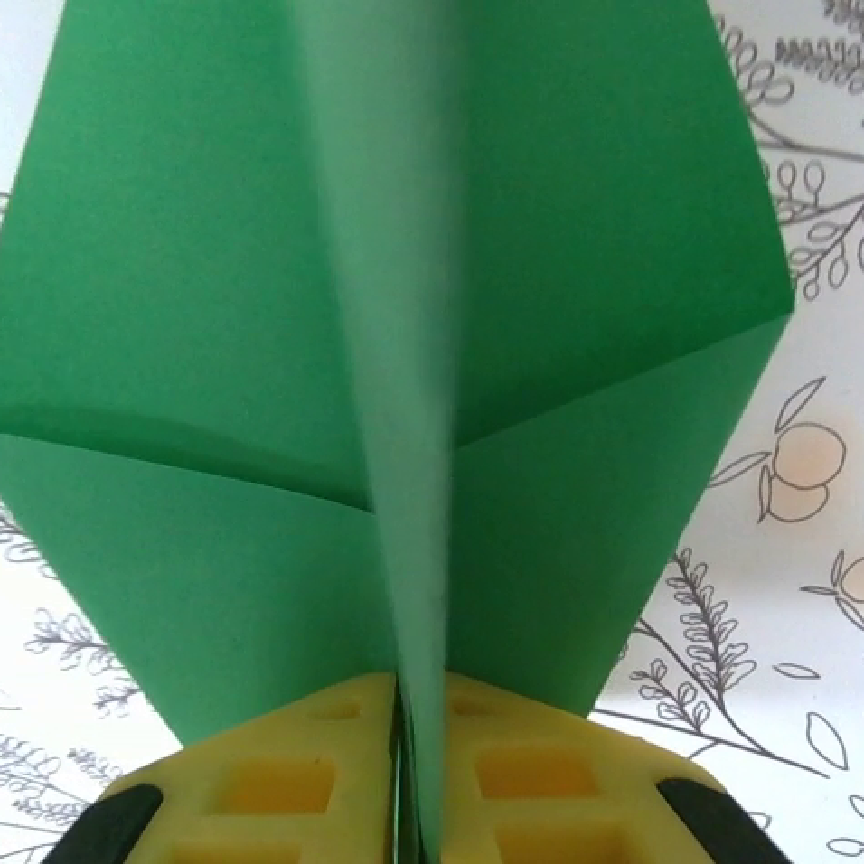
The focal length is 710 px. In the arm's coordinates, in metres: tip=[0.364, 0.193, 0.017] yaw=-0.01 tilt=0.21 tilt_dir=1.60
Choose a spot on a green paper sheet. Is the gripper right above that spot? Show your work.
Green paper sheet: at (385, 306)
Where the gripper would land: (406, 680)
Offset right in the picture ≈ -0.003 m
Offset up in the picture ≈ 0.052 m
Picture right, in the arm's axes = (cos(yaw), sin(yaw)) = (cos(-0.01), sin(-0.01)) = (1.000, -0.010)
Picture up, in the arm's axes = (-sin(yaw), cos(yaw)) = (0.010, 1.000)
Move = offset right · picture right + offset up · picture up = -0.003 · (1.000, -0.010) + 0.052 · (0.010, 1.000) = (-0.002, 0.052) m
New position = tip + move = (0.364, 0.193) + (-0.002, 0.052) = (0.362, 0.245) m
Distance to move = √((-0.002)² + 0.052²) = 0.052 m
Lined up (within 0.02 m)? 0.052 ≥ 0.02, so no
